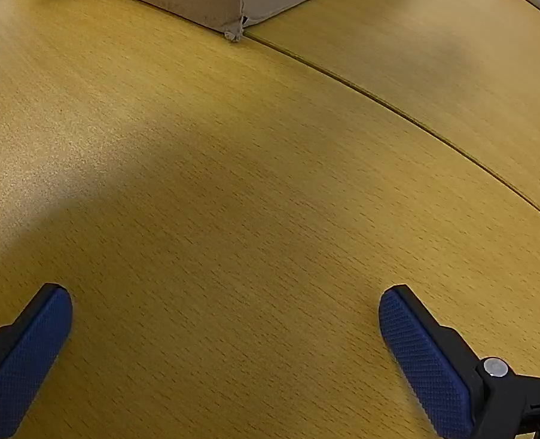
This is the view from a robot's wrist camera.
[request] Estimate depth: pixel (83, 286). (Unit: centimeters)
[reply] Maybe 11.3 cm.
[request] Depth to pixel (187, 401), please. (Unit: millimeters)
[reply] It's 100 mm away.
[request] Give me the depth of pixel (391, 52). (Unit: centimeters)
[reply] It's 19.7 cm away.
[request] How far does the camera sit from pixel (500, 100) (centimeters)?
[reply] The depth is 18.8 cm.
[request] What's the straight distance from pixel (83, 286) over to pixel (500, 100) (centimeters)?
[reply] 24.0 cm
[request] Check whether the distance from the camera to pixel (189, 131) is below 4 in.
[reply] no
